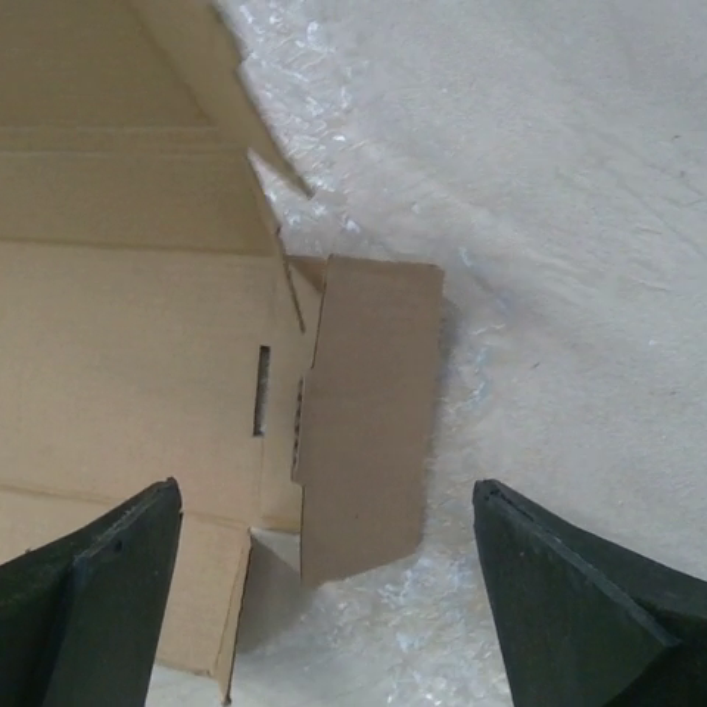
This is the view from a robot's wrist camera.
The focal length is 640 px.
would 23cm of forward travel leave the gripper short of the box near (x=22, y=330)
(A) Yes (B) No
B
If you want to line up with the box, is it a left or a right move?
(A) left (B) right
A
